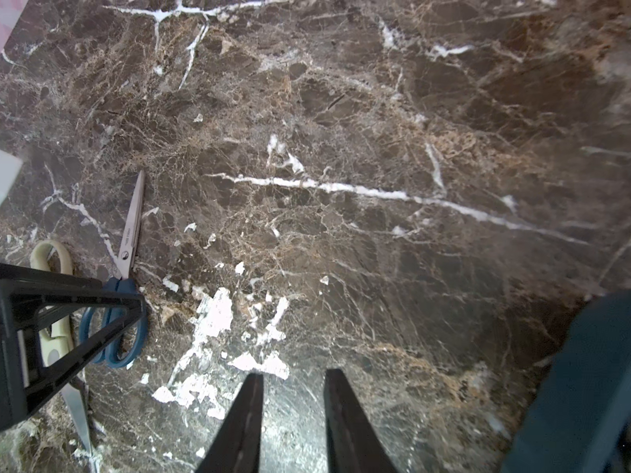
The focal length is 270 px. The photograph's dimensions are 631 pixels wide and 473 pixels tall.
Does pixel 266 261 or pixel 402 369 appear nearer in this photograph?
pixel 402 369

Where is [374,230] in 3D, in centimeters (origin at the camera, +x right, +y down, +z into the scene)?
(4.2, -0.4, 20.4)

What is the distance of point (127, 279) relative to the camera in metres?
0.230

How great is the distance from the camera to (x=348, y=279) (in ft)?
0.659

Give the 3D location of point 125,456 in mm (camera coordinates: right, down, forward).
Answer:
(-158, 171, 204)

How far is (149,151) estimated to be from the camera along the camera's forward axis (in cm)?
25.5

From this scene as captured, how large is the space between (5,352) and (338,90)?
0.855 ft

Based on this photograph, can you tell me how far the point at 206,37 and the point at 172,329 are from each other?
0.274 metres

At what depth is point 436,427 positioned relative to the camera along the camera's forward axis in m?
0.176

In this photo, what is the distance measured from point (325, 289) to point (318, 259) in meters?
0.022

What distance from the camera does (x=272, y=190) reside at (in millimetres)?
224

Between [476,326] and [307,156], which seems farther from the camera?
[307,156]

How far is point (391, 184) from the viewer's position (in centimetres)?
20.8

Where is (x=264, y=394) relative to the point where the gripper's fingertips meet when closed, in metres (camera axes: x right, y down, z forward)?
(-0.034, 0.059, 0.101)

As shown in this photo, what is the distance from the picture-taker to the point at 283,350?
0.654 feet

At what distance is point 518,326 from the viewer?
17.9cm

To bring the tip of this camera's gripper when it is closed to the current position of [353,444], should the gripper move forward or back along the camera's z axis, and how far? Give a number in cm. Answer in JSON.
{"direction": "back", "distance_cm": 2.9}

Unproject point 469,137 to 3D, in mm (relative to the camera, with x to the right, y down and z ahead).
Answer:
(110, -67, 205)

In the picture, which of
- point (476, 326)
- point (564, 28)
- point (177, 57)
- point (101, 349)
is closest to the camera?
point (101, 349)

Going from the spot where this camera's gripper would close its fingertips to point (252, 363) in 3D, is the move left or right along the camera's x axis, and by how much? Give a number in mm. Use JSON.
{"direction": "left", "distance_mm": 45}

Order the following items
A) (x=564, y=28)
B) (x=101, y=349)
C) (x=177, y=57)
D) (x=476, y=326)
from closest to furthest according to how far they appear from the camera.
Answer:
(x=101, y=349) < (x=476, y=326) < (x=564, y=28) < (x=177, y=57)

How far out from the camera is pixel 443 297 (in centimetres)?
18.9

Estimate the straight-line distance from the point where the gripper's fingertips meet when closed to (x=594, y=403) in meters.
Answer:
0.120

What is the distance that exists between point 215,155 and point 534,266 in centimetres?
25.3

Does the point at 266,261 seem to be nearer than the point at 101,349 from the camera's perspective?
No

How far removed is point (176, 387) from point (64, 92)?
352mm

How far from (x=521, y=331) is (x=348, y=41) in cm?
24.2
